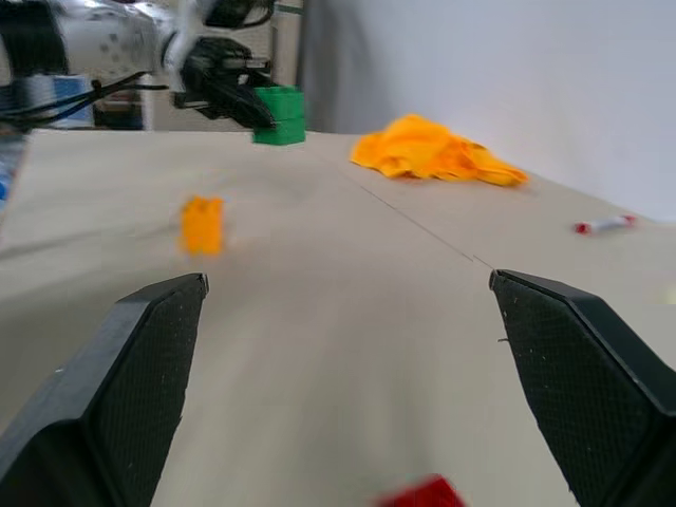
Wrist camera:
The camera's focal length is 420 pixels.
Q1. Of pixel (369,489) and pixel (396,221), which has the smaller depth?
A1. pixel (369,489)

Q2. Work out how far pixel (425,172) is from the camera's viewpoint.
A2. 25.9 inches

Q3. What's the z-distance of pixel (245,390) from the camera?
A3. 9.0 inches

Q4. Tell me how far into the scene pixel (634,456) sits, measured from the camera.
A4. 2.3 inches

